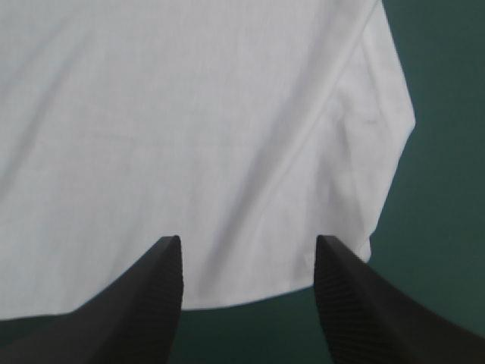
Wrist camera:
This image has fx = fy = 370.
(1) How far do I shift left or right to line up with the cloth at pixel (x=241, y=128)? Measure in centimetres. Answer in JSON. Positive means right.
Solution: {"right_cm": -0.2}
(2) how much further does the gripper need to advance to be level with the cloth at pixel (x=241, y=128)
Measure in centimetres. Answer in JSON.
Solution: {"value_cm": 18.9}
